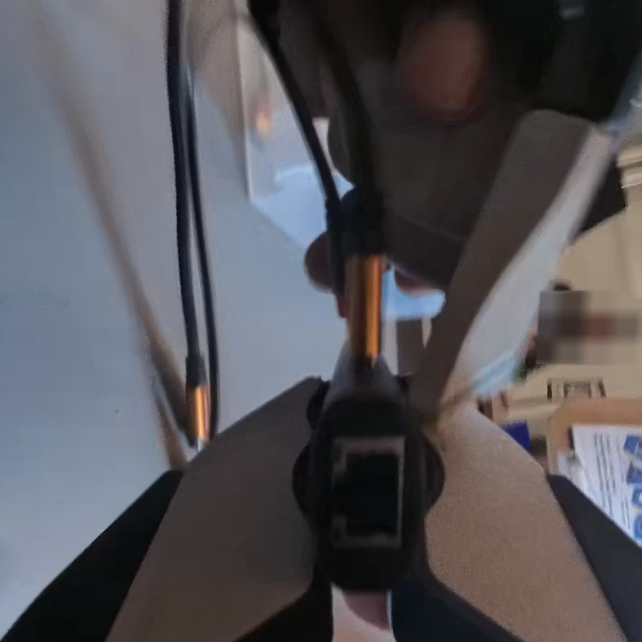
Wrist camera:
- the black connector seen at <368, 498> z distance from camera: 6cm.
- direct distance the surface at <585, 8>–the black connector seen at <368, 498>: 9cm.
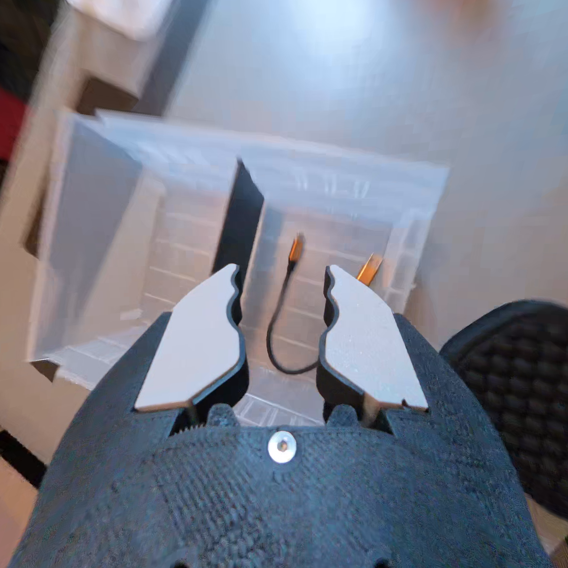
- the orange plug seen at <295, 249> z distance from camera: 25cm.
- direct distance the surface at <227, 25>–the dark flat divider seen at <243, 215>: 23cm.
